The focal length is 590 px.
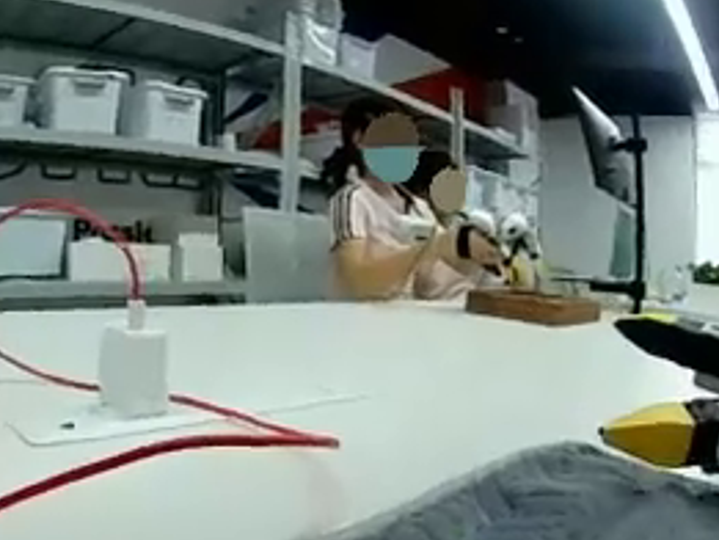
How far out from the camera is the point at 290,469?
29.5 cm

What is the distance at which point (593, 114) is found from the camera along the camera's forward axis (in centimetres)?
202.4

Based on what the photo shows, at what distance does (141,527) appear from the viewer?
0.207 meters

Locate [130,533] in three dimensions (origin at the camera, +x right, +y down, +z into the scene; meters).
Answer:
(-0.087, 0.105, 0.201)

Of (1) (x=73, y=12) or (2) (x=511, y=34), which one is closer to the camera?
(1) (x=73, y=12)

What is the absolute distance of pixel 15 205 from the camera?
7.348 ft

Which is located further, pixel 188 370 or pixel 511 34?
pixel 511 34

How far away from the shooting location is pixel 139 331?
1.155 ft

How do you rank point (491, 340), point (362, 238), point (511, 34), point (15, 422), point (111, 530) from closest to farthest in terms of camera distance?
point (111, 530)
point (15, 422)
point (491, 340)
point (362, 238)
point (511, 34)

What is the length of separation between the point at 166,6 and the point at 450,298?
2.308 meters

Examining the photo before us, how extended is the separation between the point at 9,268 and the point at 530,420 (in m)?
2.071

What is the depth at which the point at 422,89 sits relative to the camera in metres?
4.609

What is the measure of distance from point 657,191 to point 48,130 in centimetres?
552.1

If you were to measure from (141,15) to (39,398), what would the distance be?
2100 millimetres

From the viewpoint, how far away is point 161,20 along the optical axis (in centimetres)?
211.5

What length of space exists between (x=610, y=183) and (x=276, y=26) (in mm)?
1818

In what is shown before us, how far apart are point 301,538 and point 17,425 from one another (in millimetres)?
200

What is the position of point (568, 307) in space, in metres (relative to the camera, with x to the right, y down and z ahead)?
(0.494, 0.072, 1.293)

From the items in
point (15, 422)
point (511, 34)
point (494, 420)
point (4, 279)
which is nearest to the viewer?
point (15, 422)

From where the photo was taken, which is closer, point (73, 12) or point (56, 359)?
point (56, 359)

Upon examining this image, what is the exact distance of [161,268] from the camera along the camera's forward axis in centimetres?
246.5

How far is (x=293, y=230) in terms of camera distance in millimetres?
1818

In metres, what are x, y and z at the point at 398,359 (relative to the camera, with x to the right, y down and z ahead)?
(0.046, 0.100, 0.663)
